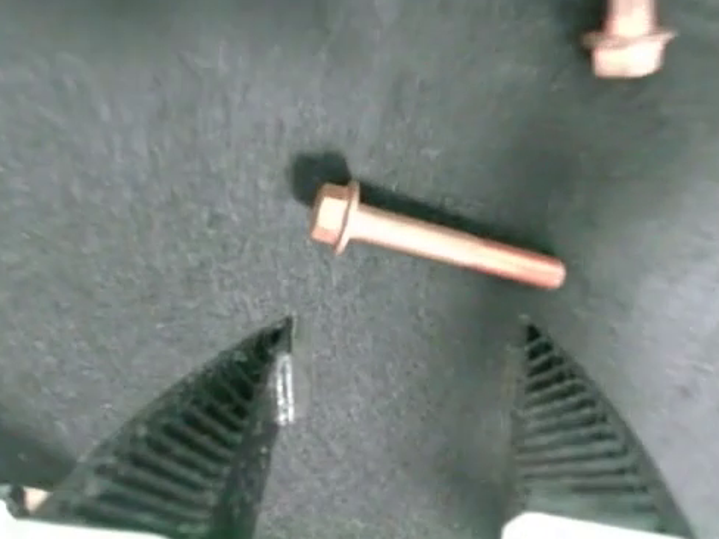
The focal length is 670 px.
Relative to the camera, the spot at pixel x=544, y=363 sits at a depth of 0.118 m.
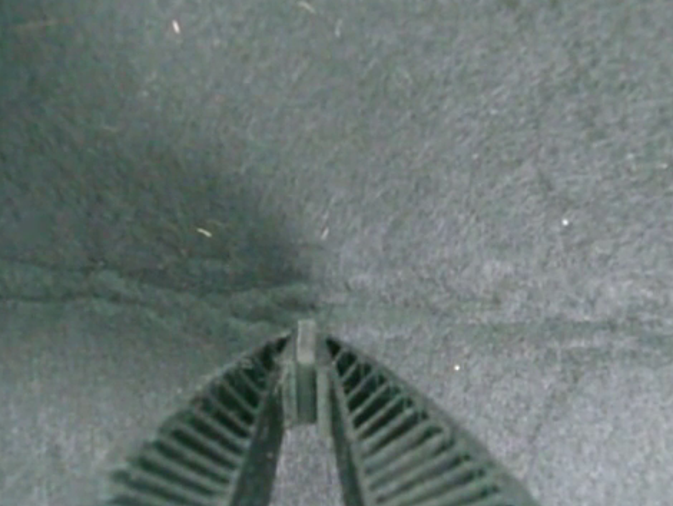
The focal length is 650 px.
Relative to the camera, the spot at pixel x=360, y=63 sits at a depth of 0.122 m.
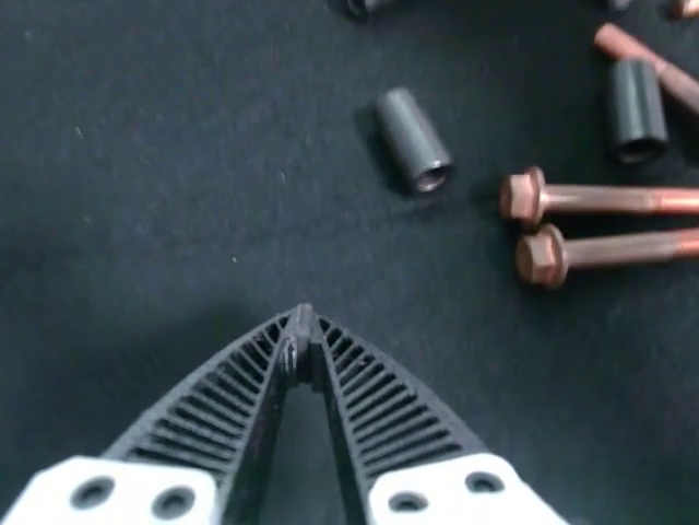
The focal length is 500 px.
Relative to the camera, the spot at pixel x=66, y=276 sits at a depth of 0.168 m.
